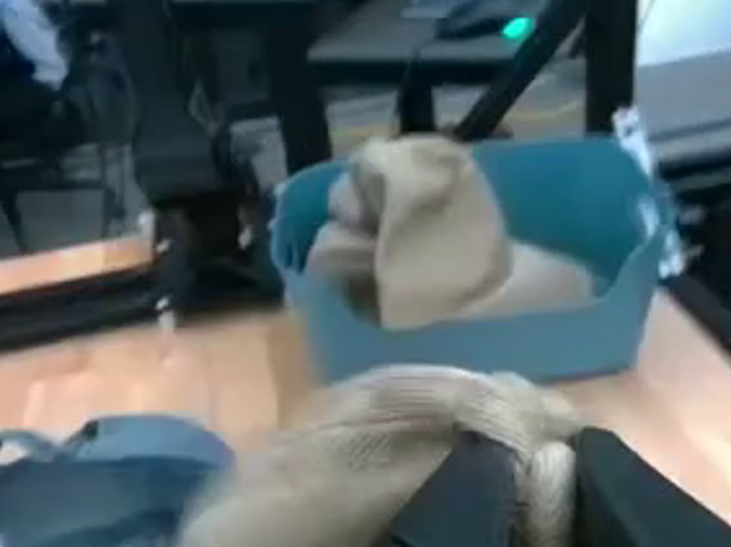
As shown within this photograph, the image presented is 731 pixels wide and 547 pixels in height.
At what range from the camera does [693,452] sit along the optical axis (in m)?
0.514

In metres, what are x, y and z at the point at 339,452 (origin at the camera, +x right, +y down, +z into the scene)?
(-0.003, 0.025, 0.116)

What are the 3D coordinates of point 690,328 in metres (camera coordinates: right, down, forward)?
(0.252, 0.043, 0.625)

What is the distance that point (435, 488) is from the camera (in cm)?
8.4

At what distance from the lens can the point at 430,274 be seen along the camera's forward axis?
1.761 feet

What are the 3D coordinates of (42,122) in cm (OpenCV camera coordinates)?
(-107.0, -49.8, 292.5)

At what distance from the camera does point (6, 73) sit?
112.37 inches

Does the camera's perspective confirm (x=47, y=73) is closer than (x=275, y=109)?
No

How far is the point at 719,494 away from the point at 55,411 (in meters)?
0.475

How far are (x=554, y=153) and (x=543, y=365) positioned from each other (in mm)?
188

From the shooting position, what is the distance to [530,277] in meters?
0.591

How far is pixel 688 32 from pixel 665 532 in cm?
377.7

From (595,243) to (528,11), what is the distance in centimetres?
59.1

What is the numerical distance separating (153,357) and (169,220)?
0.436 ft

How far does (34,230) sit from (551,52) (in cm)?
251.6

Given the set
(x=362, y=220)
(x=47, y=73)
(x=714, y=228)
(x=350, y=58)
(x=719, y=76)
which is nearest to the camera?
(x=362, y=220)

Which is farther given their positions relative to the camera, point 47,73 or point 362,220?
point 47,73

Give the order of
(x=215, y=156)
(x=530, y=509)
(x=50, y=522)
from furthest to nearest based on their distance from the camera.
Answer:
(x=215, y=156) → (x=50, y=522) → (x=530, y=509)

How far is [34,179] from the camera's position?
10.006ft

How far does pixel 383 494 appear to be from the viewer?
111 millimetres

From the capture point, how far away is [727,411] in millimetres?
542

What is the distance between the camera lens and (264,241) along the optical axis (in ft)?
2.442

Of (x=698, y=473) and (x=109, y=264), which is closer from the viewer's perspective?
(x=698, y=473)
